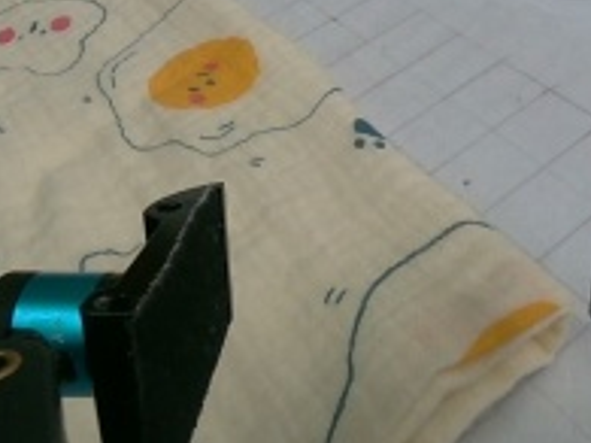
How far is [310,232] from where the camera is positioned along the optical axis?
170mm

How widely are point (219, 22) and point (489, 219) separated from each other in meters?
0.117

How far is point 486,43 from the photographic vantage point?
0.206m

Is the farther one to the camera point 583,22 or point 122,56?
point 122,56

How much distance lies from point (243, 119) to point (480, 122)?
0.069 metres

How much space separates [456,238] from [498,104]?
0.198 feet

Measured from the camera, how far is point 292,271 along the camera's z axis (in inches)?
6.54

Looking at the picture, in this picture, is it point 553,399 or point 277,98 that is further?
point 277,98

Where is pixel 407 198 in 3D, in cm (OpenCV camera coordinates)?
(2.8, -0.6, 16.0)

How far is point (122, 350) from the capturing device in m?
0.068

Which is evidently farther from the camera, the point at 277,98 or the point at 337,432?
the point at 277,98

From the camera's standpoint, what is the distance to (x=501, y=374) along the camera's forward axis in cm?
13.6

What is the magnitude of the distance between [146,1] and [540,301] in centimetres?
18.9

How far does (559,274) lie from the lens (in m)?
0.152

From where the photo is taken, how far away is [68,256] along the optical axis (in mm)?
186

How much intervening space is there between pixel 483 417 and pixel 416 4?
5.80 inches

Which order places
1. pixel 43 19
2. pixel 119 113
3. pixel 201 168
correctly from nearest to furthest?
pixel 201 168
pixel 119 113
pixel 43 19

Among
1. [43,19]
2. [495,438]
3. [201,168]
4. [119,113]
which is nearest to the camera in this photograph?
[495,438]

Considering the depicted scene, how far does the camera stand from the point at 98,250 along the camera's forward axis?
185 mm

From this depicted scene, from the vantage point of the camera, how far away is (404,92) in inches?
7.86

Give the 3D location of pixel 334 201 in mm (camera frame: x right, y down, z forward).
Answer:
(10, -5, 171)

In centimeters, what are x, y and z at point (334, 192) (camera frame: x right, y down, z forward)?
(1.1, -0.8, 17.2)
